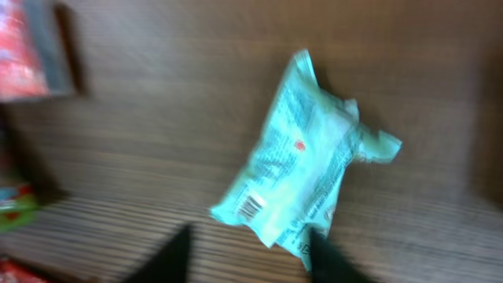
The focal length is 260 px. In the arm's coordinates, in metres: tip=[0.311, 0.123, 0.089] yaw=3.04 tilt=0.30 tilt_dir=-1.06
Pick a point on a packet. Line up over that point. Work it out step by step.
Packet: pixel (280, 199)
Going straight down, the gripper lands at: (267, 180)
Offset right in the picture ≈ 0.008 m
Offset up in the picture ≈ -0.010 m
Picture right, in the arm's axes = (cos(yaw), sin(yaw)) = (cos(3.04), sin(3.04)) = (-0.995, 0.101)
Picture up, in the arm's axes = (-sin(yaw), cos(yaw)) = (-0.101, -0.995)
Move = offset right × picture right + offset up × picture up = 0.008 × (-0.995, 0.101) + (-0.010) × (-0.101, -0.995) = (-0.007, 0.011) m
Target = tip + move = (0.311, 0.123) + (-0.007, 0.011) = (0.304, 0.134) m
Distance to move = √((-0.007)² + 0.011²) = 0.013 m
Already lined up (within 0.02 m)? 0.013 < 0.02, so yes
